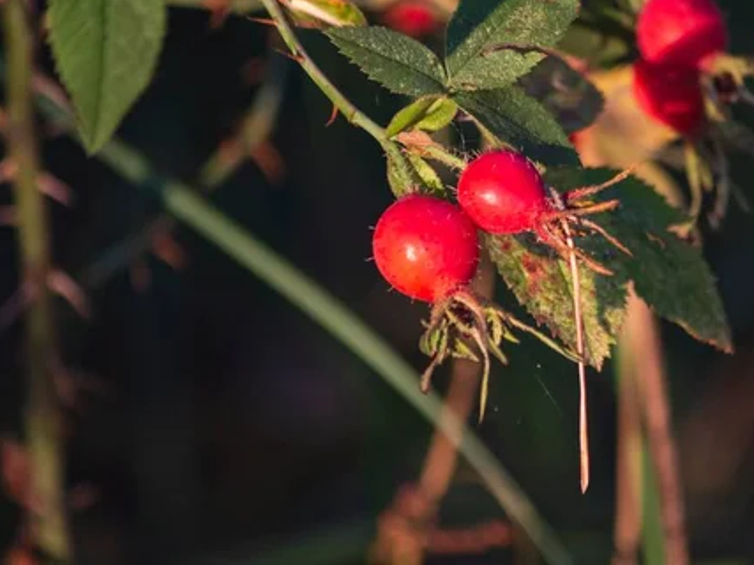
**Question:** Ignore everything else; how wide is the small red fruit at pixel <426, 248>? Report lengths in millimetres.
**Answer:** That'd be about 13 mm.

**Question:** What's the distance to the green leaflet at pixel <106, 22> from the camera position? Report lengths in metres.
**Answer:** Depth: 0.257 m.

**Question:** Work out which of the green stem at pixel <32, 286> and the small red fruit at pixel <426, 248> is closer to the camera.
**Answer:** I'd say the small red fruit.

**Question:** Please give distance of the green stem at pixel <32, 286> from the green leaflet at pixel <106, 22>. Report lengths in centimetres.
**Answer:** ~8.8 cm

